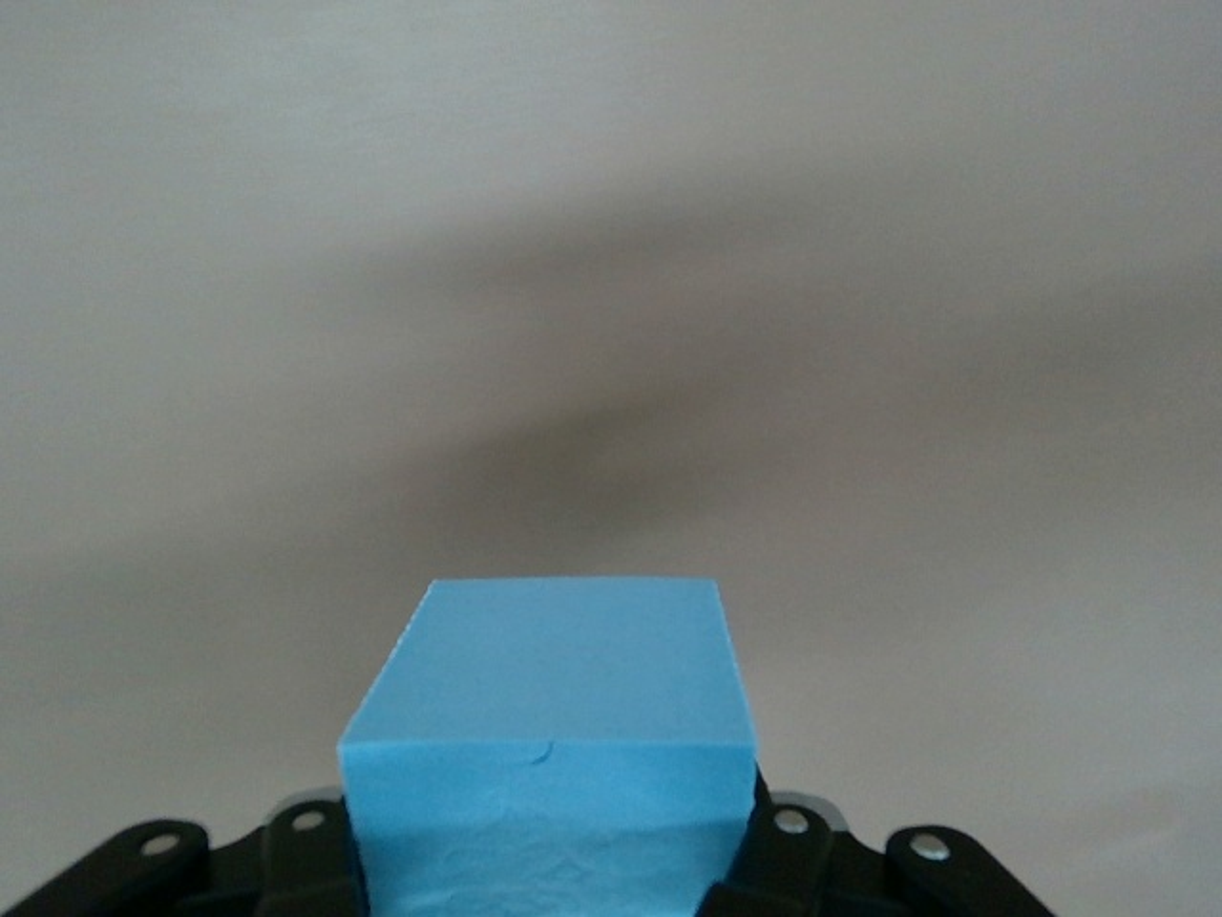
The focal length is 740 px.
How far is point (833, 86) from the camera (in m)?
0.295
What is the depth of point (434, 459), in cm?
32.8
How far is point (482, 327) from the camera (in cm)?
30.8
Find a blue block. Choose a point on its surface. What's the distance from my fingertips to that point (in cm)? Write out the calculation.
Where the fingertips would meet: at (570, 746), depth ~ 16.4 cm
Blue block: at (548, 744), depth ~ 11.9 cm
Ahead = object depth - fingertip depth = 11.9 - 16.4 = -4.5 cm
Right of the fingertips ~ -0.1 cm
Down from the fingertips ~ -1.7 cm
Distance = sqrt(ahead**2 + right**2 + down**2) = sqrt((-4.5)**2 + (-0.1)**2 + (-1.7)**2) = 4.8 cm
